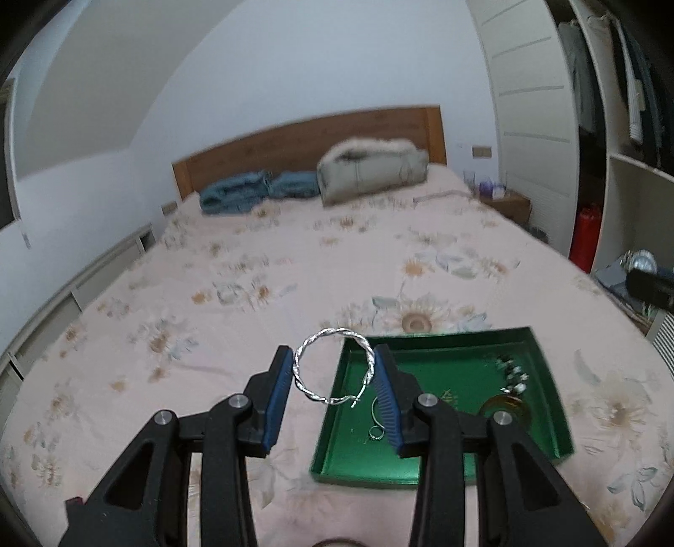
real distance point (458, 157) to point (137, 198)	2.47 metres
point (126, 340) camera distance	0.52 metres
farther one between point (137, 198) and point (300, 181)	point (137, 198)
